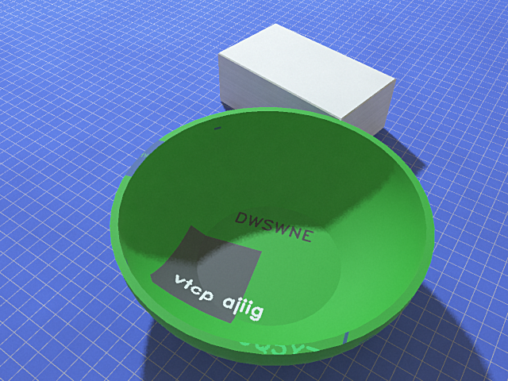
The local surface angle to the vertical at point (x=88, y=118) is 90°.
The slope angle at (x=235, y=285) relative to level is 0°.
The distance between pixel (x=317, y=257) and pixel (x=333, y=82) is 5in.
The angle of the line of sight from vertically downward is 44°.
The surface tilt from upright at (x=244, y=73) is 1°.
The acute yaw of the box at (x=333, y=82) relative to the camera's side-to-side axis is 44°.
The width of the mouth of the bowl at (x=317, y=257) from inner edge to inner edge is 6in.
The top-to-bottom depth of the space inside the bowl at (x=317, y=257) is 2in.
